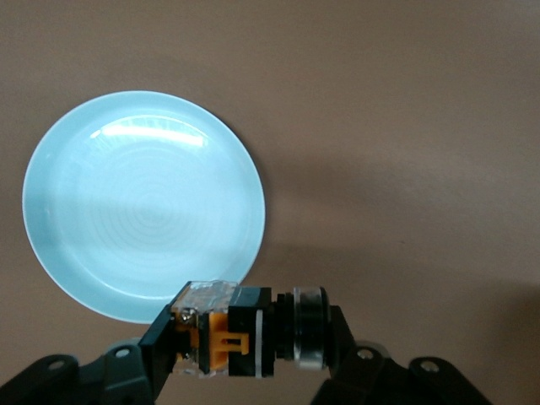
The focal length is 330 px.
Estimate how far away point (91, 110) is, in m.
0.242
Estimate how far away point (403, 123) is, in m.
0.278
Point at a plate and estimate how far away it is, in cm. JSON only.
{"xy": [143, 198], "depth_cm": 26.6}
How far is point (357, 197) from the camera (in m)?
0.286
